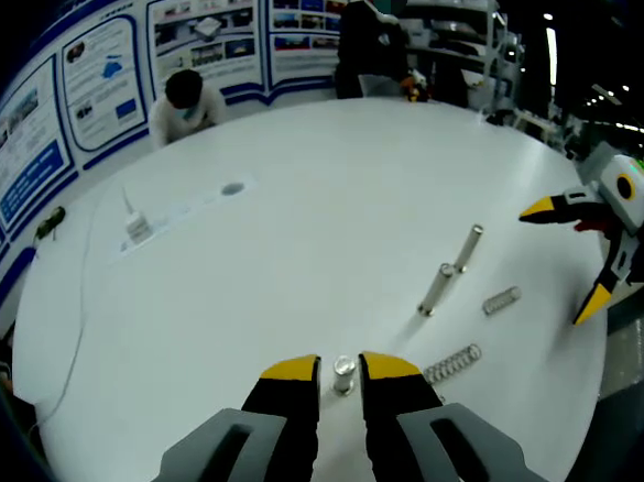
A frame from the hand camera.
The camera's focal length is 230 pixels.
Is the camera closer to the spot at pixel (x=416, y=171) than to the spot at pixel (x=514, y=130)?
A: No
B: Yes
B
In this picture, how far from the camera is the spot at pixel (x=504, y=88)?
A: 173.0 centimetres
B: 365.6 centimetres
A
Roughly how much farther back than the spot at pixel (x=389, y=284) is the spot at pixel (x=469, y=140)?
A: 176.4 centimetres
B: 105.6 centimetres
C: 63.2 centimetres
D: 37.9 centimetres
D
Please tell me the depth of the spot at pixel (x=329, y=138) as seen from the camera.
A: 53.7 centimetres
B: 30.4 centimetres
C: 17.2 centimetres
A
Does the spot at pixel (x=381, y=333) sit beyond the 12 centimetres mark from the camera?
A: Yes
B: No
A
